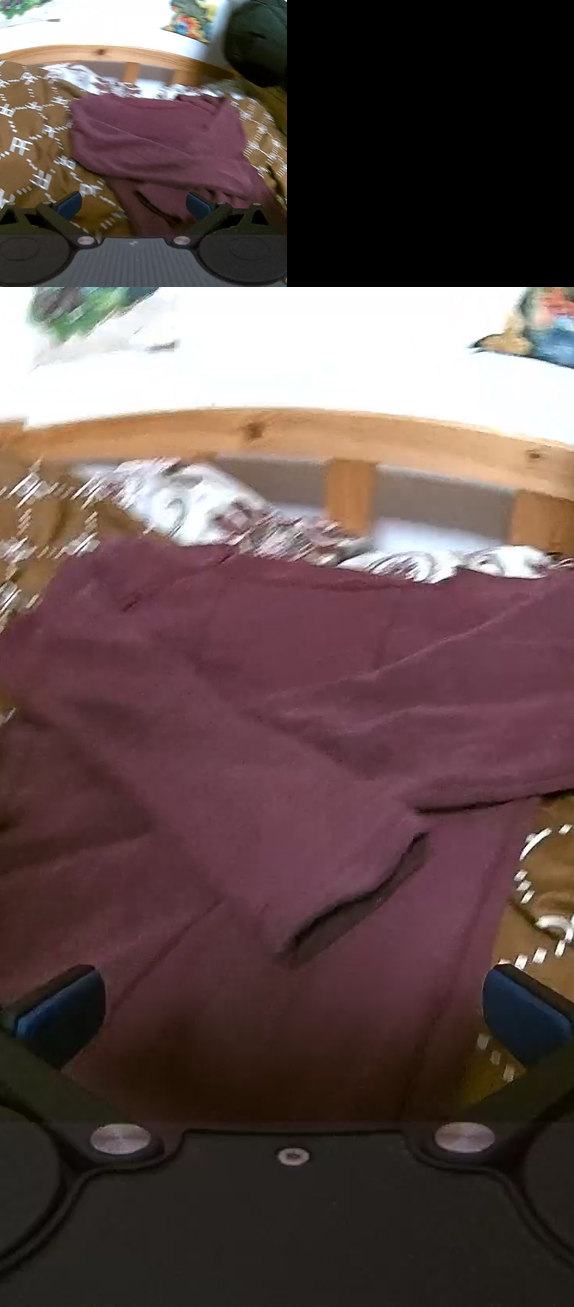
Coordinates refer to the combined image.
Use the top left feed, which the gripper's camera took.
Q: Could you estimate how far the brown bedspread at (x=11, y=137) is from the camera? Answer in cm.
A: Roughly 19.3 cm.
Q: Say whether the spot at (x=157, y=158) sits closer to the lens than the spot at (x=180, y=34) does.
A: yes
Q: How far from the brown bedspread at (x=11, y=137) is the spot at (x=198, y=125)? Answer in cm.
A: The distance is about 39.1 cm.
